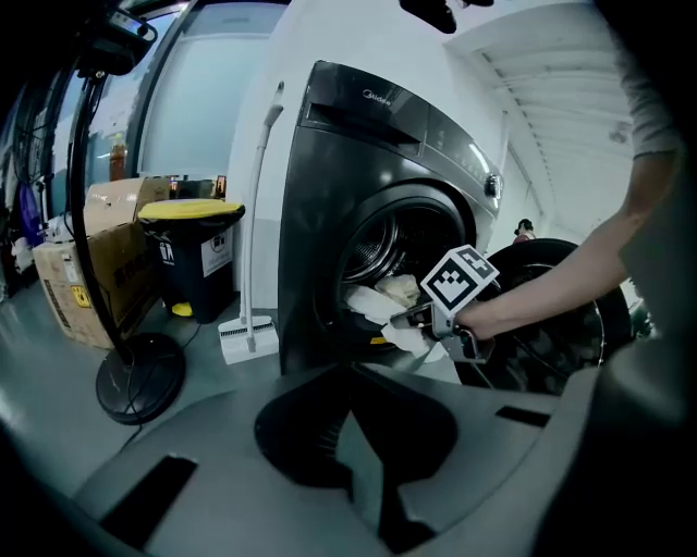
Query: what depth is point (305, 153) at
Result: around 19.2 centimeters
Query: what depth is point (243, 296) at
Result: around 55.6 centimeters
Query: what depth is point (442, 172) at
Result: around 25.3 centimeters
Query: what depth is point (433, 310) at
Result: around 22.7 centimeters
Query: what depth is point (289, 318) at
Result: around 31.3 centimeters
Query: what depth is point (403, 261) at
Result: around 79.3 centimeters
